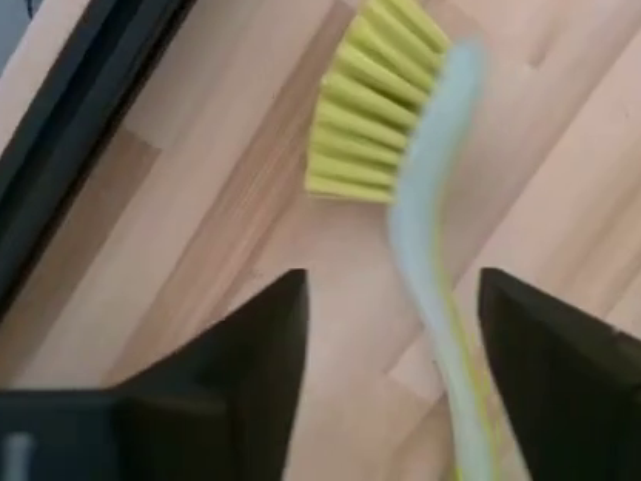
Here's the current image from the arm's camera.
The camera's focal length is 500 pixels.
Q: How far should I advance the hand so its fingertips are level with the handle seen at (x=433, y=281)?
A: 2.6 inches.
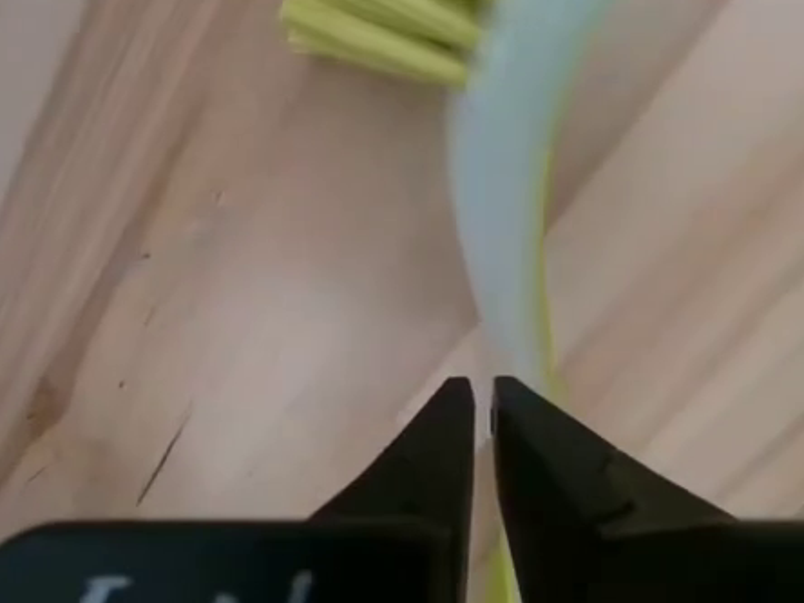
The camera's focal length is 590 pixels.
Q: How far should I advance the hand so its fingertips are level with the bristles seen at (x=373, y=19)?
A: 0.5 inches.
